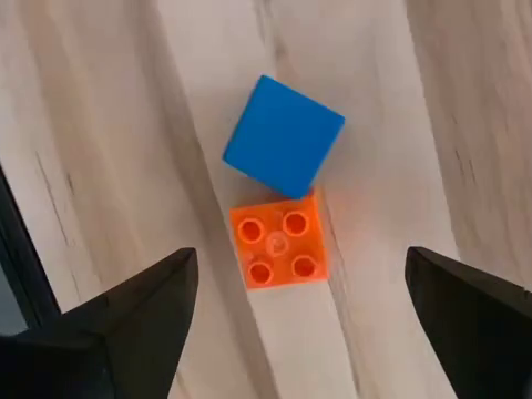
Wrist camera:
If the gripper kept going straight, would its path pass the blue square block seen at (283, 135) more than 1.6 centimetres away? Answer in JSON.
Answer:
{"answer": true}
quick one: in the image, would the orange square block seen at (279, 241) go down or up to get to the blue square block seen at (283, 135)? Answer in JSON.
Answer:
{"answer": "up"}
